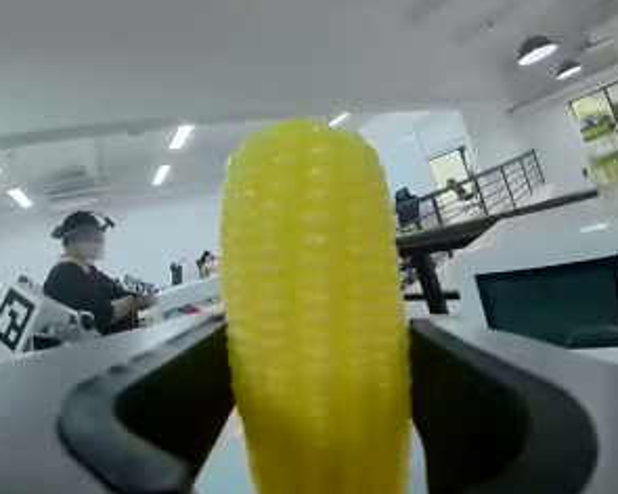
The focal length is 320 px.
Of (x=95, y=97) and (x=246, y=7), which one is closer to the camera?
(x=95, y=97)

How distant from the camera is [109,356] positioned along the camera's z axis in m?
0.079

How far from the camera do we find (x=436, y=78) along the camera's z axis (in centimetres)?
386.9

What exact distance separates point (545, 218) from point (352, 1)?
3800mm

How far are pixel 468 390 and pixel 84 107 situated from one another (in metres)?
2.399

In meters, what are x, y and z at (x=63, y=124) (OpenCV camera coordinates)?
(-1.578, -0.676, 1.641)

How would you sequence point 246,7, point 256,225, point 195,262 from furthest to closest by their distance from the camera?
point 195,262 > point 246,7 > point 256,225

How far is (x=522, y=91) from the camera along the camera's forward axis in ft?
16.809

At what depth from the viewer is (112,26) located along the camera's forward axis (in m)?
1.757

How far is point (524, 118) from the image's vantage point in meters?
5.423

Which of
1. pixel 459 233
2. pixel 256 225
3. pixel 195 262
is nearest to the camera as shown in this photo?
pixel 256 225

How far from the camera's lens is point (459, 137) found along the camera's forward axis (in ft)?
15.388

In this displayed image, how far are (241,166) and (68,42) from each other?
2.598 metres

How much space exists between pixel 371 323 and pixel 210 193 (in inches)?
258.33

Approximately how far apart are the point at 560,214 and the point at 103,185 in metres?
6.304

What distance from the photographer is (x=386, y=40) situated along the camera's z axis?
3.330m

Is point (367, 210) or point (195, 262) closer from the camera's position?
point (367, 210)

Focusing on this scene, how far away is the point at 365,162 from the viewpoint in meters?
0.095

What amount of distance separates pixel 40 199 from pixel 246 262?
6.505 meters

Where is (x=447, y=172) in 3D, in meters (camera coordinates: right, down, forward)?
(2.371, -1.193, 5.009)

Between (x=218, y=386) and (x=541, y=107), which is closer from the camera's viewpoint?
(x=218, y=386)

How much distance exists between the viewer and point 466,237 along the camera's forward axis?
901 millimetres

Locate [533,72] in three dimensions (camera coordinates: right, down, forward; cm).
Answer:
(446.7, -320.5, 469.0)
